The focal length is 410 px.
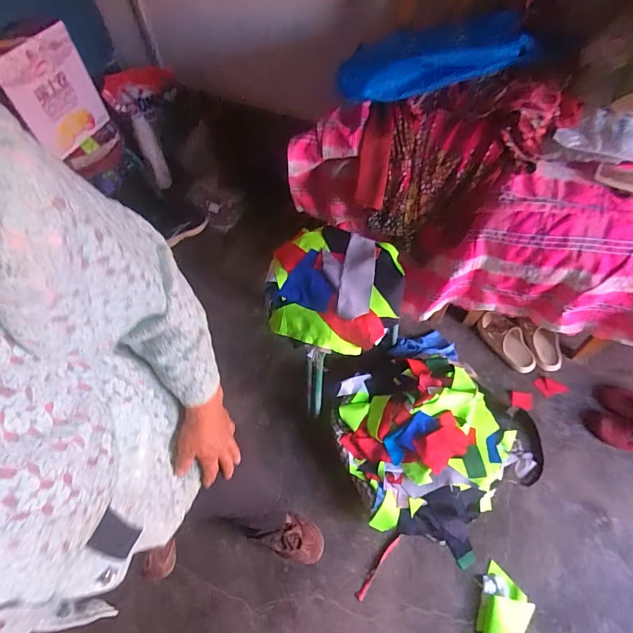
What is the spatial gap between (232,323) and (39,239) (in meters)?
1.141

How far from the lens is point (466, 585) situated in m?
1.026

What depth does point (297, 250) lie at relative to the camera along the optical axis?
3.192 feet

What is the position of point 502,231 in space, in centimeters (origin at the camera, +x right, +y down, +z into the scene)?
(38.6, -17.7, 85.5)

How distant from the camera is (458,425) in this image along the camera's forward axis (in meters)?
1.081

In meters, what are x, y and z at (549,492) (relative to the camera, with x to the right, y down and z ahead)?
(0.626, 0.473, 1.104)

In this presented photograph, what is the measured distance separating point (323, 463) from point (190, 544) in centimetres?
39.9

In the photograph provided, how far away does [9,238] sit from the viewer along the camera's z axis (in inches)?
6.57

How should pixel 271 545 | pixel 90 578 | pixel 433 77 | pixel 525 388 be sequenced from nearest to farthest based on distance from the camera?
pixel 90 578
pixel 433 77
pixel 271 545
pixel 525 388

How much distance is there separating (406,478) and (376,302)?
47.2 centimetres

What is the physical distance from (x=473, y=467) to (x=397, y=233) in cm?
61.8

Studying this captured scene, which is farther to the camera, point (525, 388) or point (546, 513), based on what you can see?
point (525, 388)

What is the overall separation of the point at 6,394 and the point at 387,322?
2.508 ft

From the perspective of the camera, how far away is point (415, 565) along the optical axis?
1.039 metres

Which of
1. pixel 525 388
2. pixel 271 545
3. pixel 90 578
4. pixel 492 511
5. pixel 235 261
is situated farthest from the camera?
pixel 235 261

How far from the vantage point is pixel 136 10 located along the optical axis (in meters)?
1.482

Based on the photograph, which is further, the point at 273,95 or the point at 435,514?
the point at 273,95

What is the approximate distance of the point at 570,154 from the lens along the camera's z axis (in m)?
0.801

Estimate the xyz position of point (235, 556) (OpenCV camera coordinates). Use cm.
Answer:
(-21.0, 61.9, 106.0)

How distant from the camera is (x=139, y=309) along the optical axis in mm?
321

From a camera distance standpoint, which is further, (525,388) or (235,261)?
(235,261)

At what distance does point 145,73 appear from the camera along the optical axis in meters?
1.344

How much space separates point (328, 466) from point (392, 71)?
3.132 feet
